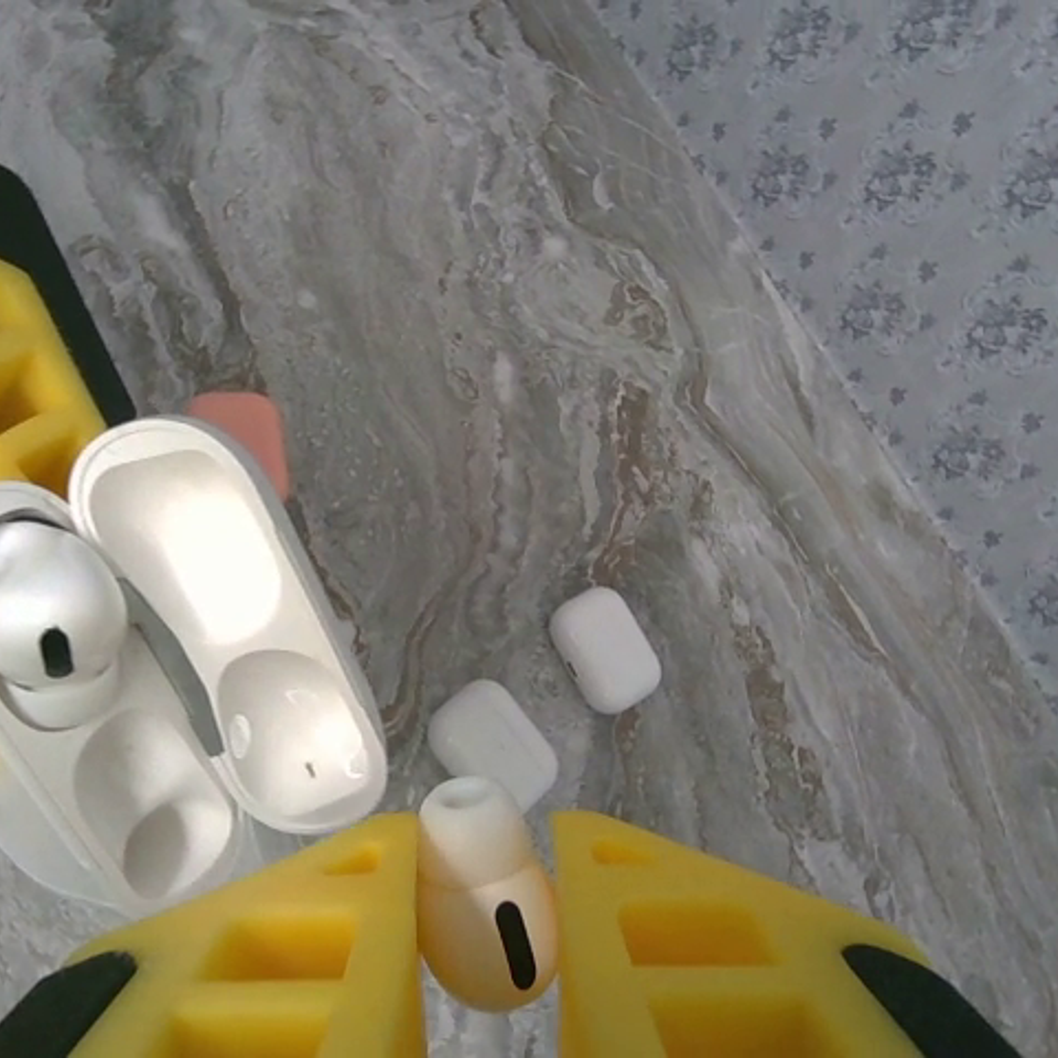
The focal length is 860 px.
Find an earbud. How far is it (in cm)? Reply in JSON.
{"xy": [486, 909], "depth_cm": 8.3}
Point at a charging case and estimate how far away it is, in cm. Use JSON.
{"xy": [124, 810], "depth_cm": 10.4}
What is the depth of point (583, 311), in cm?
52.5
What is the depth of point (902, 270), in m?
0.563
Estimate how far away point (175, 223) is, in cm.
43.2
